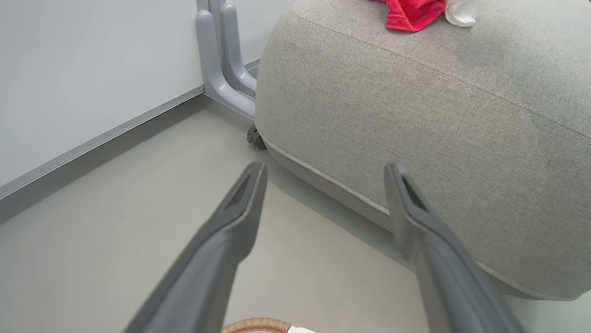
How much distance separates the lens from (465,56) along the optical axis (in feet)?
1.044

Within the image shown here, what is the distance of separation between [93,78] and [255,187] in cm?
51.9

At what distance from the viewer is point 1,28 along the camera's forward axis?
35.7cm

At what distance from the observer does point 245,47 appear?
733 mm

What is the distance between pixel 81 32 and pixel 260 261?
1.436ft

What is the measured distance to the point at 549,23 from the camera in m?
0.395

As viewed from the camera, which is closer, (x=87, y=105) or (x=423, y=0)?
(x=423, y=0)

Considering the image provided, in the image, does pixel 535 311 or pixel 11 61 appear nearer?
pixel 11 61

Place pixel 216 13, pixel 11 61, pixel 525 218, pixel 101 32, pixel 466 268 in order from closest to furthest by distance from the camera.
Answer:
pixel 466 268 < pixel 525 218 < pixel 11 61 < pixel 101 32 < pixel 216 13

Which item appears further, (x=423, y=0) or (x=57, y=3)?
(x=57, y=3)

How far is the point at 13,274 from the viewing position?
43.2cm

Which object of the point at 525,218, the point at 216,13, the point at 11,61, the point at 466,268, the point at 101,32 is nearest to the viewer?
the point at 466,268

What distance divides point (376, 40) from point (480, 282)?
1.130ft

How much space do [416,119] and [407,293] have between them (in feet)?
0.974

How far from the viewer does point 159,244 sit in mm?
488

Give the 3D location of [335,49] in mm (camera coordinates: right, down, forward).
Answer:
(52, -149, 365)

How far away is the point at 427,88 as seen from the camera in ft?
1.055

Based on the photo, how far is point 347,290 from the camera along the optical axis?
1.523 feet

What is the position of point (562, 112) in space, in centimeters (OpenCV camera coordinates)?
(28.0, -5.7, 27.9)

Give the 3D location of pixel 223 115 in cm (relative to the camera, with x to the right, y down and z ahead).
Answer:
(-17.2, -12.5, 72.2)

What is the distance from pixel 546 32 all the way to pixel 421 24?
192 millimetres

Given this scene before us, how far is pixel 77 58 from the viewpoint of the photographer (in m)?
0.446

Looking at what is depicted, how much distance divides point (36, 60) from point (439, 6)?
21.19 inches
